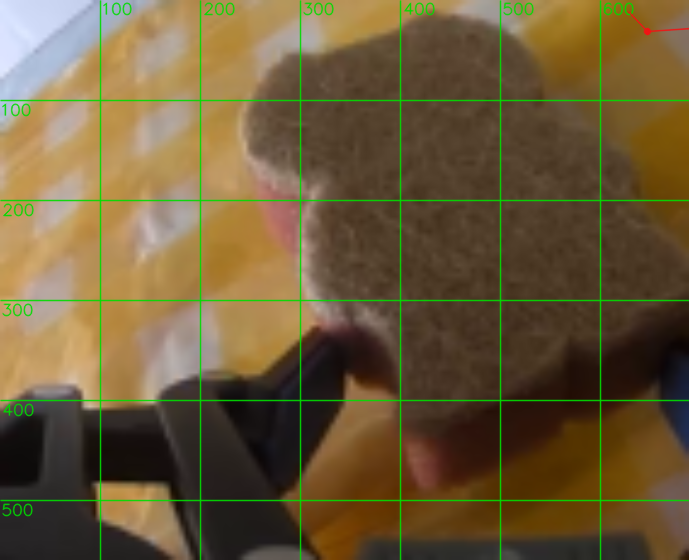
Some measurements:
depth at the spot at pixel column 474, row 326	4.6 inches
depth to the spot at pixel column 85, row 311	10.5 inches
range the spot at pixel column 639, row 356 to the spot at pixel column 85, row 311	8.2 inches
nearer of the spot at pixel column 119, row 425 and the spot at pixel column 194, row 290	the spot at pixel column 119, row 425
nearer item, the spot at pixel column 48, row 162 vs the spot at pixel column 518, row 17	the spot at pixel column 518, row 17
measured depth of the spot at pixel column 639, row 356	4.5 inches
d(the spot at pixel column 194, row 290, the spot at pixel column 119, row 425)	5.9 inches
